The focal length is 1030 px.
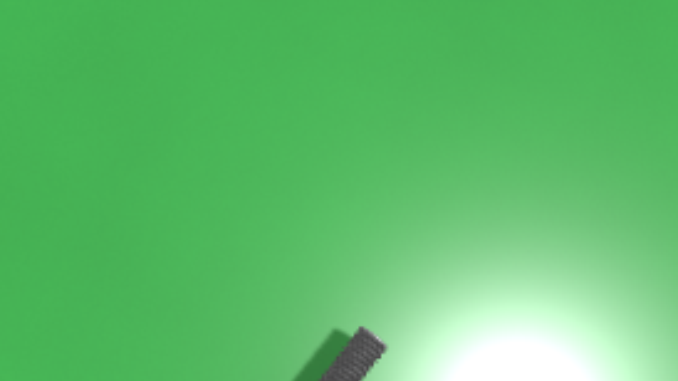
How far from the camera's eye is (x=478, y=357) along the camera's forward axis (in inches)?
6.96

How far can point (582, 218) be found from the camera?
0.186 metres

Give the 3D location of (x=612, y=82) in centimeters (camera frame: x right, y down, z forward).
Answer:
(5.0, -2.0, 19.2)

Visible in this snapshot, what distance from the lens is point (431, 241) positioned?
0.588ft

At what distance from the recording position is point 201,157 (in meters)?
0.174

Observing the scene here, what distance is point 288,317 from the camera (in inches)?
6.76

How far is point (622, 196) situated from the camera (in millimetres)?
188

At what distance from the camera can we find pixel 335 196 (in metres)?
0.177

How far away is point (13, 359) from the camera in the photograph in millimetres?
162

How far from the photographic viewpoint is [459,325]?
177mm
